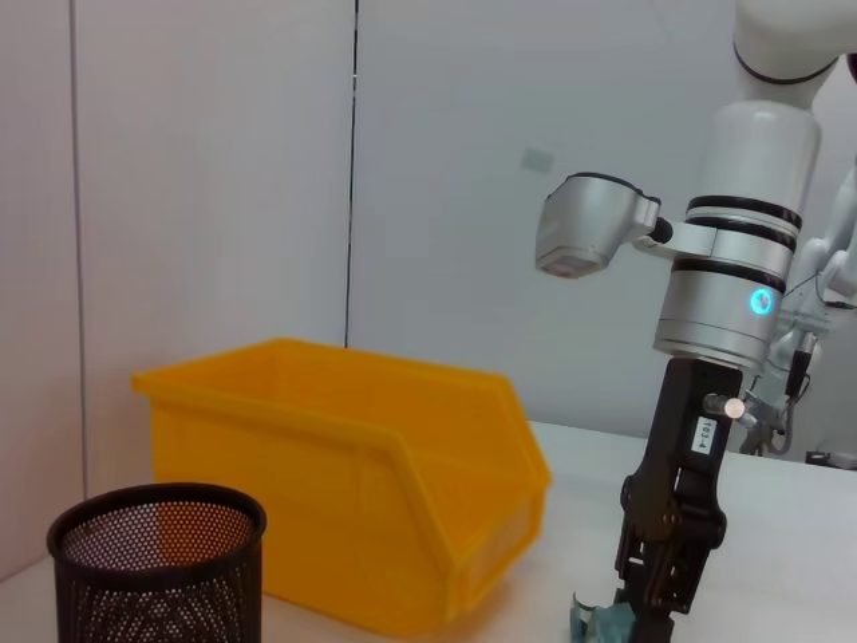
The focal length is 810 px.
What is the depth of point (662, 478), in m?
0.394
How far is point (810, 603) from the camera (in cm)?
49.5
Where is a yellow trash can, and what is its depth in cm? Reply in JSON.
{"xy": [348, 482], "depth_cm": 41.9}
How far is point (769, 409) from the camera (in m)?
1.804
